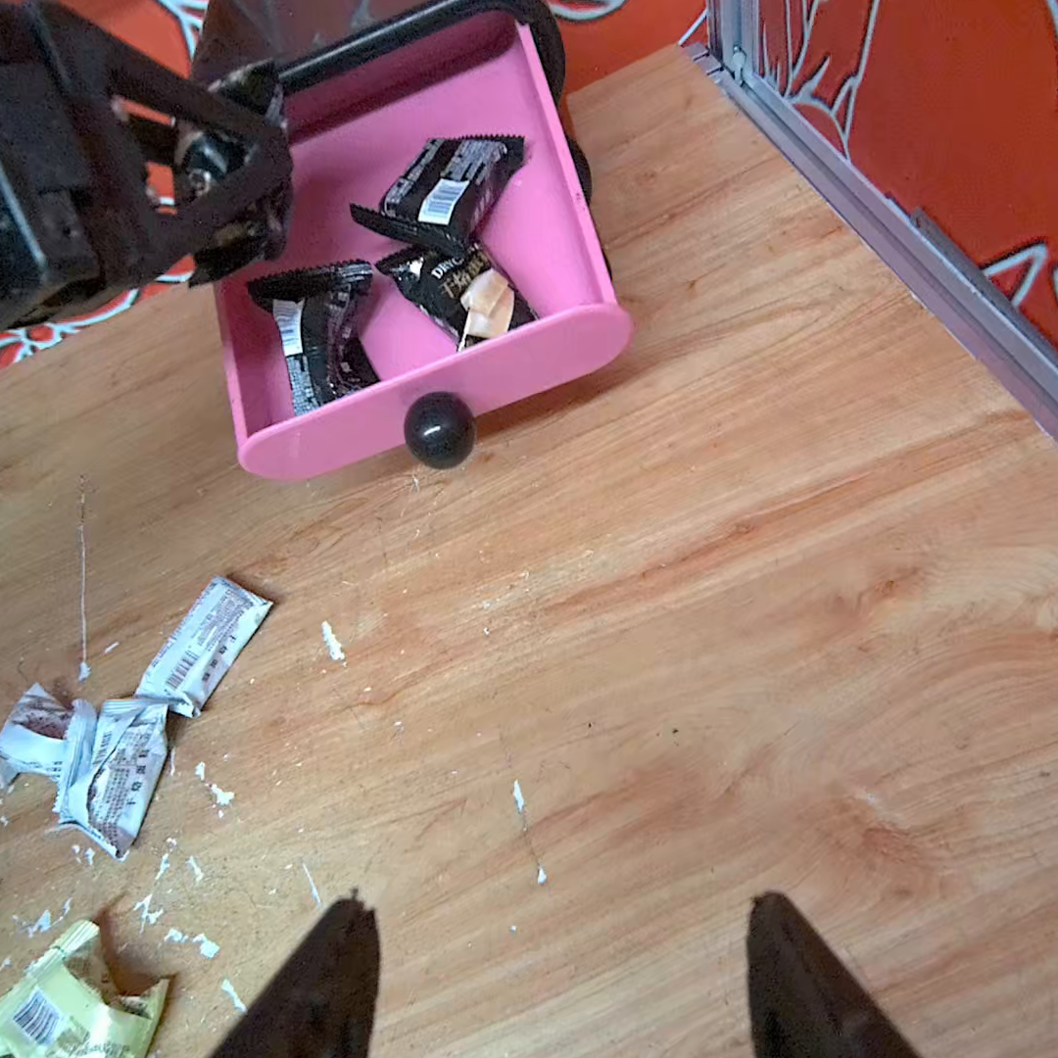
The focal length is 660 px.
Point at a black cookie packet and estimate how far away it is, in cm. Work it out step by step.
Pixel: (456, 289)
Opposite edges: (418, 245), (504, 332)
Apparent span = sqrt((504 - 418)^2 + (332 - 245)^2) = 122 px
Actual span ≈ 5.5 cm
Depth = focal length * actual span / apparent span = 660 * 5.5 / 122 = 29.8 cm
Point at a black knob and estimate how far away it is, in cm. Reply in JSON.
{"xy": [443, 432], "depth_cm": 27.1}
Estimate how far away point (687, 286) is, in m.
0.431
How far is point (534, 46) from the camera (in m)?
0.291
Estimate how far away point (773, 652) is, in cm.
30.1
